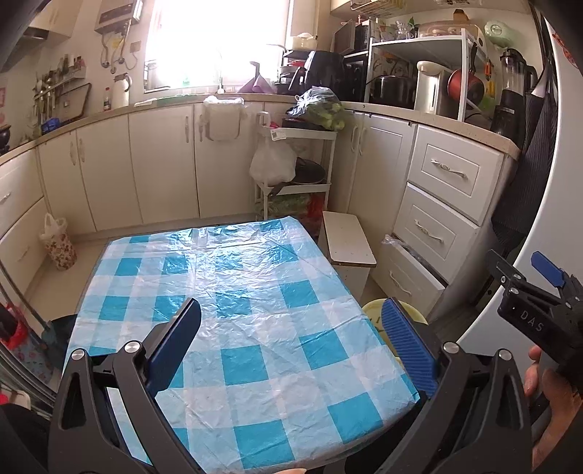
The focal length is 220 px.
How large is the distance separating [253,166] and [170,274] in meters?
0.78

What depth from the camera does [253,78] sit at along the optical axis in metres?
1.28

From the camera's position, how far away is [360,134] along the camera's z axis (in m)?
0.92

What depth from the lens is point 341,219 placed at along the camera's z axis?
0.99 m

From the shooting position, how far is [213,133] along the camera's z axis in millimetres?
925

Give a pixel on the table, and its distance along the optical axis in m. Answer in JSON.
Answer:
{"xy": [233, 292], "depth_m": 0.365}

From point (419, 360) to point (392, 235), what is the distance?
86.1 centimetres

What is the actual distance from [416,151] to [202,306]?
0.77 meters

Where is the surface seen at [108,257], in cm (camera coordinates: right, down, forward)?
(-41.2, 4.6, 38.3)

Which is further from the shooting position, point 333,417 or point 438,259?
point 438,259

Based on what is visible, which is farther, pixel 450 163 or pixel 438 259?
pixel 438 259

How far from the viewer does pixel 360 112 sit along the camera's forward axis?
886 mm

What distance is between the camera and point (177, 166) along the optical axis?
1054mm

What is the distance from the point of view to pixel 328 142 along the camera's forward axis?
110.8 cm

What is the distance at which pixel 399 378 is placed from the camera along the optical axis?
232 mm

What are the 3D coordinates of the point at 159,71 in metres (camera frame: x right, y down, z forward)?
(-0.980, -1.243, 1.126)

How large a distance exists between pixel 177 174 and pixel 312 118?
29.71 inches
